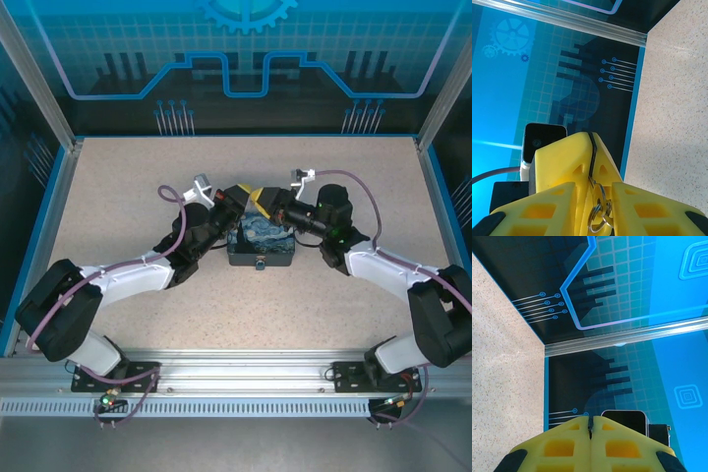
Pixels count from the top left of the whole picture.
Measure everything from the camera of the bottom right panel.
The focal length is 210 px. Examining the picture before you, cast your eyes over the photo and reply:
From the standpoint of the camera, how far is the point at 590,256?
506mm

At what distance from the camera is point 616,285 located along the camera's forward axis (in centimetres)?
59.6

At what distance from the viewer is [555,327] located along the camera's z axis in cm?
74.6

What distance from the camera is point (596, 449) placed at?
0.208ft

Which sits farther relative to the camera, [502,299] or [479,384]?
[502,299]

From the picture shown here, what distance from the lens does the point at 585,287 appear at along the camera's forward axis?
1.948 feet

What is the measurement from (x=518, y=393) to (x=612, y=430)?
0.50m

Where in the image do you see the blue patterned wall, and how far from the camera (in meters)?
(693, 306), 0.703 meters

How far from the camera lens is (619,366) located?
77.0cm

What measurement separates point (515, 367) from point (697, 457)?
1.887ft

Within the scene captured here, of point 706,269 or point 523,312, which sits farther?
point 523,312

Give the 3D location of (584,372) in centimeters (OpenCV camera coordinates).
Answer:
(-2.0, 7.3, 78.8)

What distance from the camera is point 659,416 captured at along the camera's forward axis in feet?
2.18

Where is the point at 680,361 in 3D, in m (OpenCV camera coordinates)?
(0.322, 0.026, 0.730)

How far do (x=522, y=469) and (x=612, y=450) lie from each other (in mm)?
31

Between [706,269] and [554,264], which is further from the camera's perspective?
[706,269]

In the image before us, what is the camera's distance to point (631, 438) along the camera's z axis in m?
0.07

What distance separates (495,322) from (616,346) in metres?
0.47
